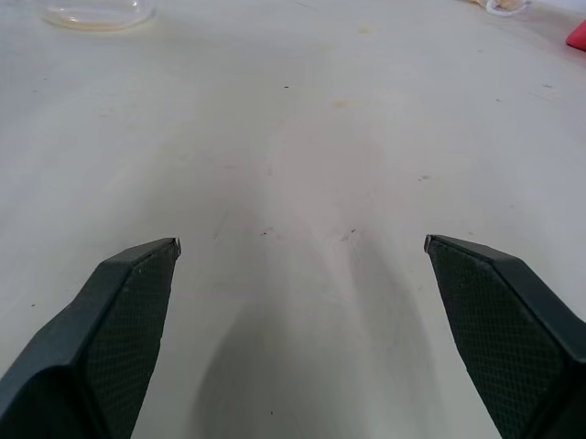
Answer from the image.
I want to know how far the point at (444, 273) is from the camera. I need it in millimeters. about 94 millimeters
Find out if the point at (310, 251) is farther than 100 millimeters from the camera yes
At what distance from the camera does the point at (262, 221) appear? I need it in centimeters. about 16 centimeters
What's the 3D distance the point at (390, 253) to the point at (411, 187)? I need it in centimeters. about 5 centimeters
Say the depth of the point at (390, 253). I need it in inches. about 6 inches
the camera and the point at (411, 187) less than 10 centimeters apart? no
